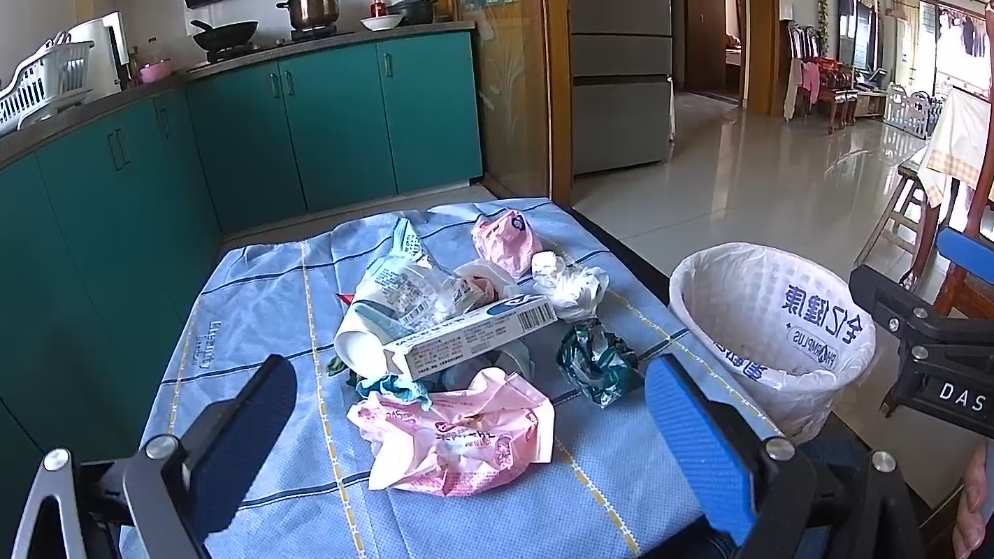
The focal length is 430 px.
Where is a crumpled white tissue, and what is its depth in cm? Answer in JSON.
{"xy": [570, 286], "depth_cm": 40.3}
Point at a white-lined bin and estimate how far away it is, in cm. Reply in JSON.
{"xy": [773, 334], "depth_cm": 51.2}
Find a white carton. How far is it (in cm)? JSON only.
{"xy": [470, 337], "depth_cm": 30.2}
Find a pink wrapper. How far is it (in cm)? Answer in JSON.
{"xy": [457, 444], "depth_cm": 26.9}
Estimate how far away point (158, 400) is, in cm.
32.2
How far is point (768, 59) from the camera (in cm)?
316.4
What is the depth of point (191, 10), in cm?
162.7
